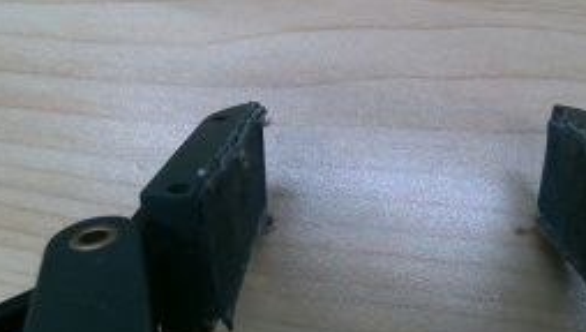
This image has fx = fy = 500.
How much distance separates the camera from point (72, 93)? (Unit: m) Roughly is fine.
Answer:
0.13 m
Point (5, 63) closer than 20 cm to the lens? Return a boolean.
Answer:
true
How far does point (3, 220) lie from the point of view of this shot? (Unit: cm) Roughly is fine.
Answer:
12 cm
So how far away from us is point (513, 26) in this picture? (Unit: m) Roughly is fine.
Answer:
0.12 m
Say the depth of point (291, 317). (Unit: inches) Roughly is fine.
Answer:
4 in
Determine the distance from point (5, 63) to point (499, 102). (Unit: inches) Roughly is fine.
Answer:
5 in
